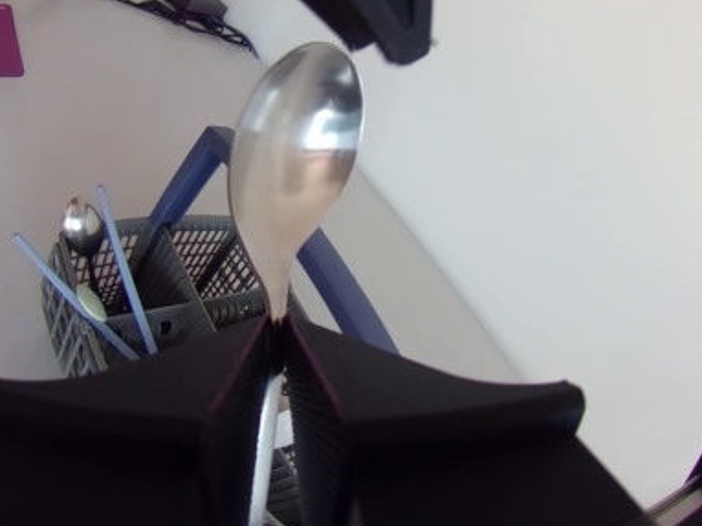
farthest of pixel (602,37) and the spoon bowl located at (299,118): pixel (602,37)
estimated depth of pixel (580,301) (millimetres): 631
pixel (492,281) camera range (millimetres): 711
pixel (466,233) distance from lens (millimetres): 718
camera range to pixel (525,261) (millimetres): 671
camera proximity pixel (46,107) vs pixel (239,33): pixel (46,107)
